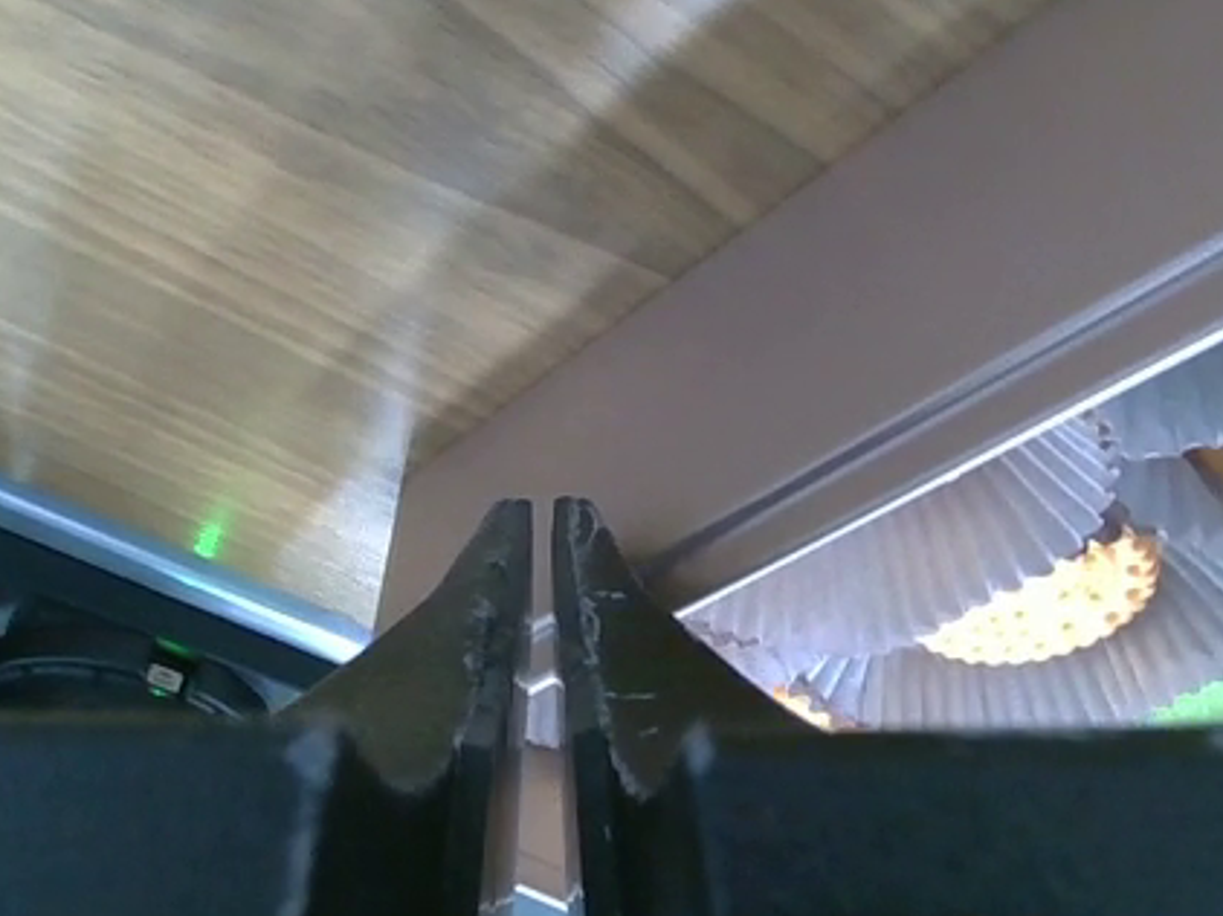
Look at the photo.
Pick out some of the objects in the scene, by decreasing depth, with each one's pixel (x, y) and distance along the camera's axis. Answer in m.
round brown cookie: [1096, 592]; 0.189 m
paper baking cup: [879, 586]; 0.182 m

